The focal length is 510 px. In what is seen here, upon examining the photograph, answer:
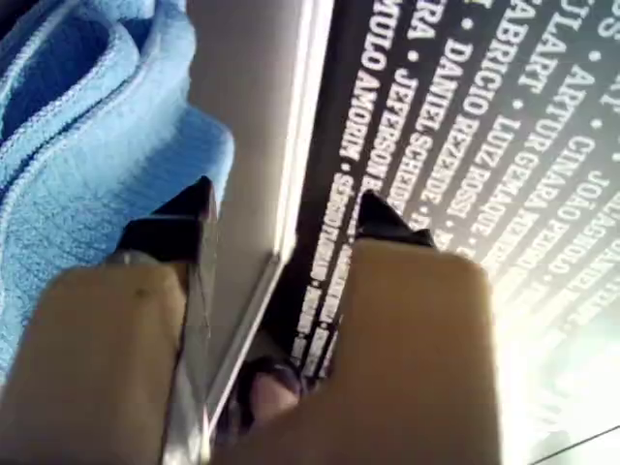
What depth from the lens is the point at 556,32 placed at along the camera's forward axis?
50.8 cm

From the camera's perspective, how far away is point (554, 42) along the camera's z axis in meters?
0.516

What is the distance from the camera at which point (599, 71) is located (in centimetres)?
52.2
